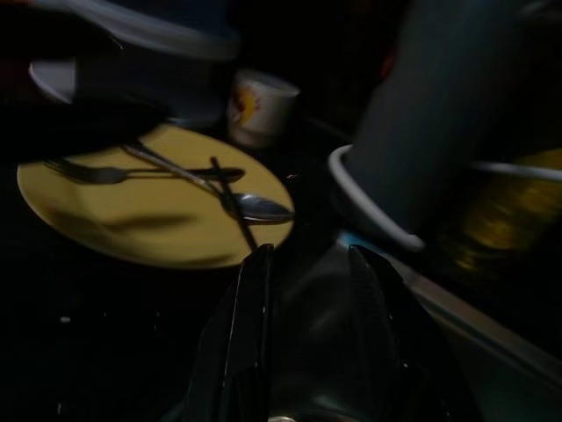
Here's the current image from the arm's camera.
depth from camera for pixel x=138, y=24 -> roughly 345 millimeters
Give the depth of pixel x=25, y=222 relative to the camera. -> roughly 237 millimeters
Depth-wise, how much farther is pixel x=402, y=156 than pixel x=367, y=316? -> roughly 248 millimeters
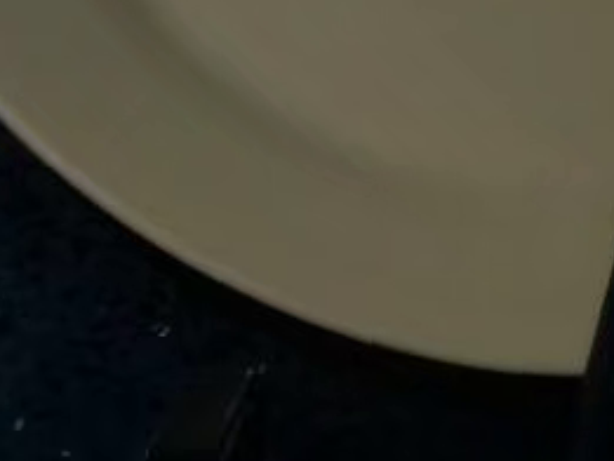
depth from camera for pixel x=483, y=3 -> roughly 178 millimeters
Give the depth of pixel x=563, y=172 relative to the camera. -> roughly 162 millimeters
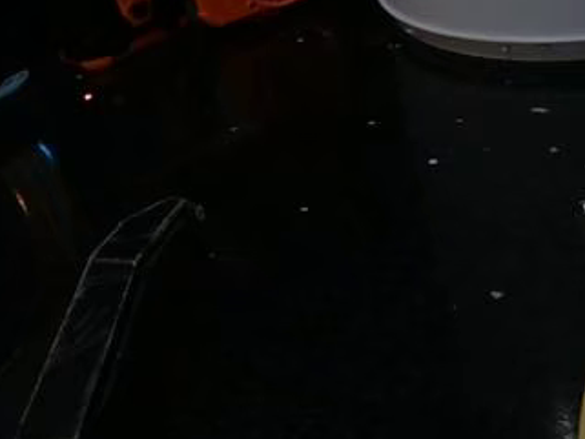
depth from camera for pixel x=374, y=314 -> roughly 234 millimeters
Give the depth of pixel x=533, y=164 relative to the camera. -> roughly 272 millimeters
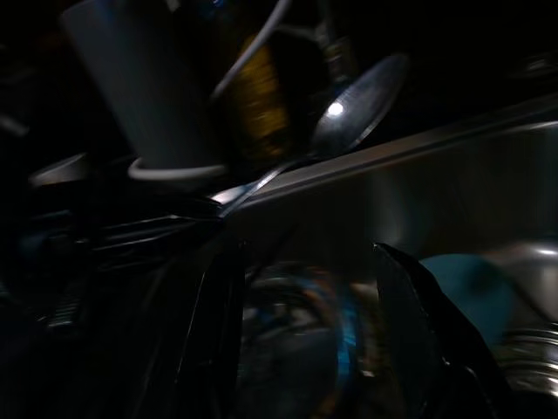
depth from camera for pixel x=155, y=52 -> roughly 395 millimeters
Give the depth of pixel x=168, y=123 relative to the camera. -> roughly 426 millimeters
